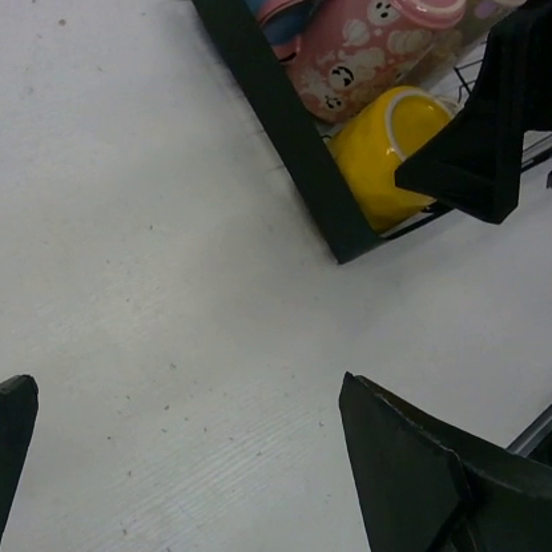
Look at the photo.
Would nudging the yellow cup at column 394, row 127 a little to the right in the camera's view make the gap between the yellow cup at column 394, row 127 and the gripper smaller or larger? larger
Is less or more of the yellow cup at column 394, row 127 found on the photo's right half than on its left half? more
